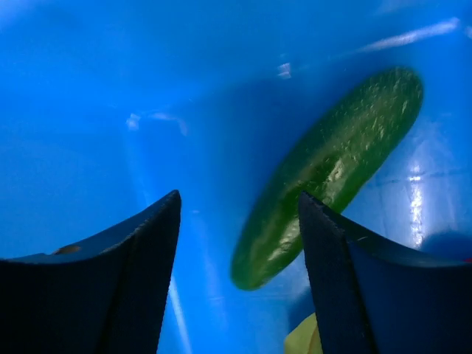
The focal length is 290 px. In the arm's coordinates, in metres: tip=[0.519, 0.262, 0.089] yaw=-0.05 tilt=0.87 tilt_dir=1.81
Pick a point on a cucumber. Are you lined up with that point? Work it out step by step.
Cucumber: pixel (332, 169)
Spot straight below the gripper: (257, 200)
Error right in the picture ≈ 0.046 m
Error up in the picture ≈ 0.020 m
Picture right, in the arm's axes = (cos(yaw), sin(yaw)) = (cos(-0.05), sin(-0.05)) = (0.999, -0.050)
Picture up, in the arm's axes = (-sin(yaw), cos(yaw)) = (0.050, 0.999)
Move = error right * picture right + error up * picture up = 0.046 * (0.999, -0.050) + 0.020 * (0.050, 0.999) = (0.047, 0.018) m
Target = tip + move = (0.519, 0.262) + (0.047, 0.018) = (0.566, 0.280) m
Distance to move = sqrt(0.047^2 + 0.018^2) = 0.050 m
Lined up (within 0.02 m)? 0.050 >= 0.02, so no
